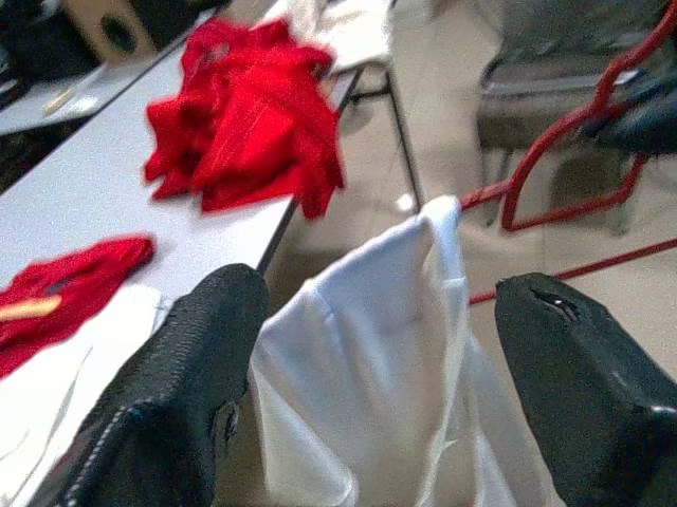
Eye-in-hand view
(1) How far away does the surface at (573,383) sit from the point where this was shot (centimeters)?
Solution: 6.8 cm.
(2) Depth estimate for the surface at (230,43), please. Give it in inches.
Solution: 28.1 in.
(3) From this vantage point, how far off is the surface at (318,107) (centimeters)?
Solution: 62.9 cm.
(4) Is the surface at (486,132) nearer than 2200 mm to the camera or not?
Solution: Yes.
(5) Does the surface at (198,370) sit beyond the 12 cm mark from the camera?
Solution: No.
